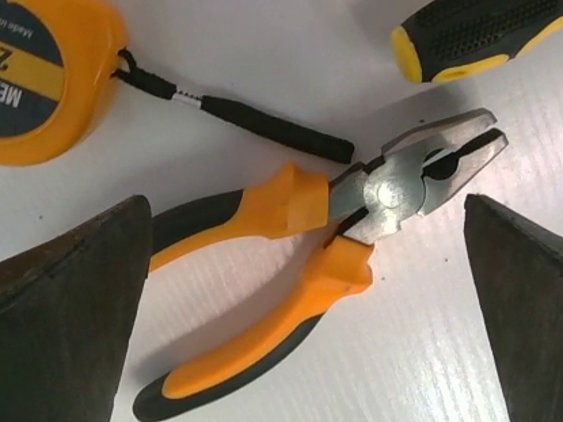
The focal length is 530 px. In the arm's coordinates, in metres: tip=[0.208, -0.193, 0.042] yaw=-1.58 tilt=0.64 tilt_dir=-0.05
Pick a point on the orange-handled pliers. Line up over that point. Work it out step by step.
Orange-handled pliers: at (423, 167)
Where the gripper would land: (305, 196)
Gap right in the image ~ 0.036 m
Gap up in the image ~ 0.008 m
Image right, in the arm's axes = (cos(yaw), sin(yaw)) = (cos(-1.58), sin(-1.58)) = (-0.009, -1.000)
Image up, in the arm's axes = (-sin(yaw), cos(yaw)) = (1.000, -0.009)
Move = gap right * image right + gap up * image up = 0.036 * (-0.009, -1.000) + 0.008 * (1.000, -0.009) = (0.008, -0.036) m
Target = tip + move = (0.208, -0.193) + (0.008, -0.036) = (0.216, -0.229) m
Distance to move = sqrt(0.008**2 + (-0.036)**2) = 0.037 m
Lined up already (within 0.02 m)? 0.037 >= 0.02, so no
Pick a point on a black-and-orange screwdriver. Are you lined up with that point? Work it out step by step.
Black-and-orange screwdriver: at (490, 21)
Where the gripper would land: (305, 196)
Gap right in the image ~ 0.051 m
Gap up in the image ~ 0.052 m
Image right, in the arm's axes = (cos(yaw), sin(yaw)) = (cos(-1.58), sin(-1.58)) = (-0.009, -1.000)
Image up, in the arm's axes = (-sin(yaw), cos(yaw)) = (1.000, -0.009)
Move = gap right * image right + gap up * image up = 0.051 * (-0.009, -1.000) + 0.052 * (1.000, -0.009) = (0.052, -0.051) m
Target = tip + move = (0.208, -0.193) + (0.052, -0.051) = (0.260, -0.244) m
Distance to move = sqrt(0.052**2 + (-0.051)**2) = 0.073 m
Lined up (within 0.02 m)? 0.073 >= 0.02, so no
